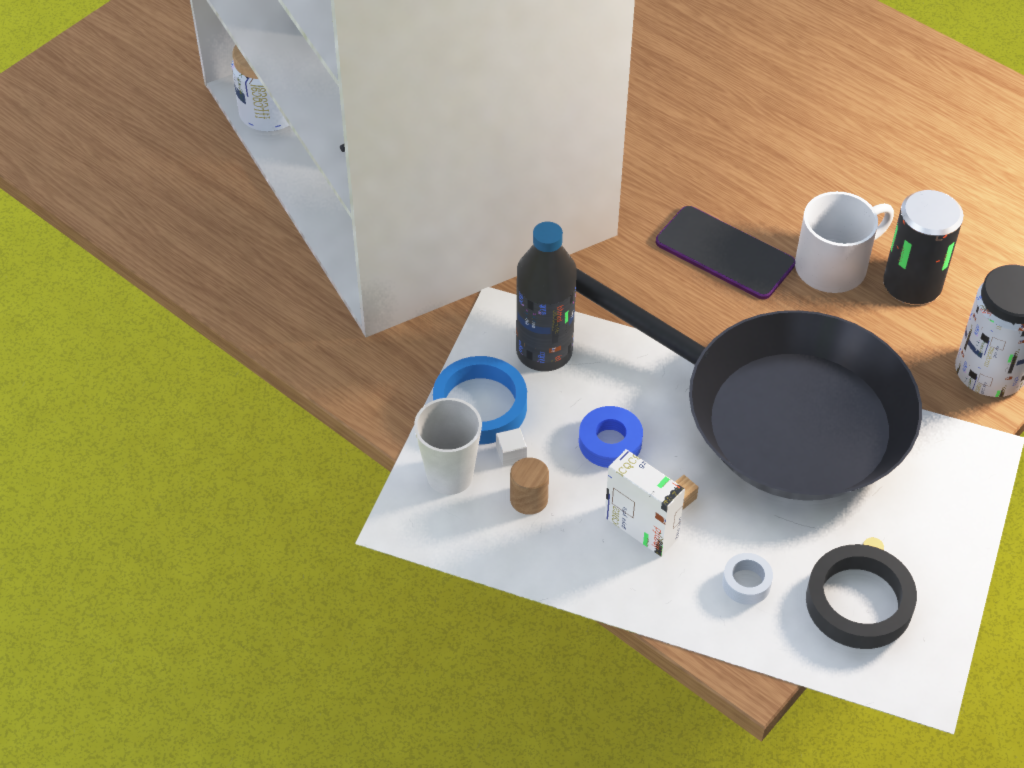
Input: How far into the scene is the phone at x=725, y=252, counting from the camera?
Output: 2.04 metres, roughly.
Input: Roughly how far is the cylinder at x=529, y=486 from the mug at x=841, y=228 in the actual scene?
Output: They're about 0.52 metres apart.
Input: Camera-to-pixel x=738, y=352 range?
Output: 1.94 metres or so.
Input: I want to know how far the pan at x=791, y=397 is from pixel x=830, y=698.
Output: Approximately 0.81 metres.
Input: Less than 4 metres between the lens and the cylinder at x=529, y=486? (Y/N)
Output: Y
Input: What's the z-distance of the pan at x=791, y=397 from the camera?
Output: Somewhere near 1.92 metres.
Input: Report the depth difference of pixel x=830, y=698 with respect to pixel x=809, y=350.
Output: By about 0.64 metres.
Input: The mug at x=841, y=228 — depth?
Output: 2.05 metres from the camera.
